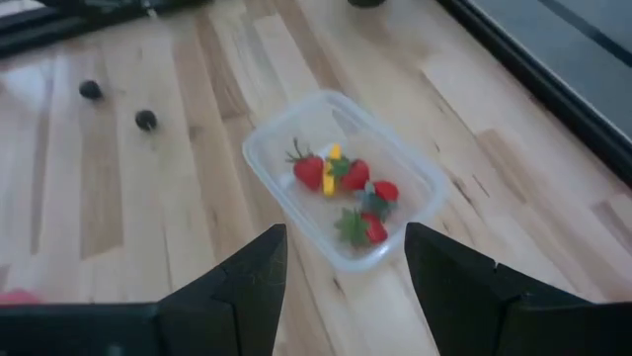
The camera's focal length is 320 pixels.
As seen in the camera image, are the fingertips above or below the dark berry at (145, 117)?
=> Below
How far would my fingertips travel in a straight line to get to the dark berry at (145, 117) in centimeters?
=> Approx. 37.6 cm
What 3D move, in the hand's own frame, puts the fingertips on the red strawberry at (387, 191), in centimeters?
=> Right by 5.5 cm, down by 6.0 cm and forward by 18.4 cm
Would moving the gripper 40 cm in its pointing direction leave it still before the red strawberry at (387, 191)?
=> Nope
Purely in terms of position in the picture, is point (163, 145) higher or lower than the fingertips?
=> Higher
